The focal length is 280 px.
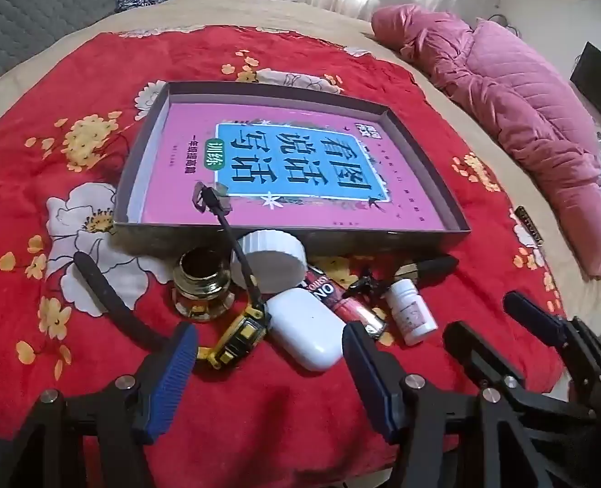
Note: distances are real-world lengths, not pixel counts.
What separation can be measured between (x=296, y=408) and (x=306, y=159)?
0.735 ft

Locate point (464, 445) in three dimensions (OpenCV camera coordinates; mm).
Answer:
(54, 61, 59)

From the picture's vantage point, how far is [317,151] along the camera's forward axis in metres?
0.29

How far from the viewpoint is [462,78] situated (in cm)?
64.7

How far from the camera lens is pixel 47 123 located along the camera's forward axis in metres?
0.19

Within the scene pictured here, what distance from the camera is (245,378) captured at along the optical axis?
15.5 centimetres

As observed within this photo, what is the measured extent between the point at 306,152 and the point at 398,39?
954 millimetres

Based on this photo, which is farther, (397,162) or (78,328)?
(397,162)

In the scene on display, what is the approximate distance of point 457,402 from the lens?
0.224 feet

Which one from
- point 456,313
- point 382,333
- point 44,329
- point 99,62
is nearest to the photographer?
point 44,329

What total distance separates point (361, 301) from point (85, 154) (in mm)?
294

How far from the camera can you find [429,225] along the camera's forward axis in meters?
0.28

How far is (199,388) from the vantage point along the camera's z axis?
0.14m

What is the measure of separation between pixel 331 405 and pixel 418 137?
0.41 metres

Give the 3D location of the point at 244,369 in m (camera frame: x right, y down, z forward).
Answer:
(-0.034, 0.078, 0.158)

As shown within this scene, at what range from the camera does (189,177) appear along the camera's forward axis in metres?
0.22

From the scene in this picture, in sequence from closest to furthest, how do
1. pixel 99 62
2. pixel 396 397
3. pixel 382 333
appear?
pixel 396 397, pixel 382 333, pixel 99 62

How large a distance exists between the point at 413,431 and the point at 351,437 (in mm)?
127

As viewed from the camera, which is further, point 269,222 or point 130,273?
point 269,222

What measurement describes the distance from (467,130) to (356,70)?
32.7 cm

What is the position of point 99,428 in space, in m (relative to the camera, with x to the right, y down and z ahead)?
(-0.050, 0.048, 0.046)

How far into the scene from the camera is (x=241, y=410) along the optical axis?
144 mm

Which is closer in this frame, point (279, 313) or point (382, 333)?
point (279, 313)
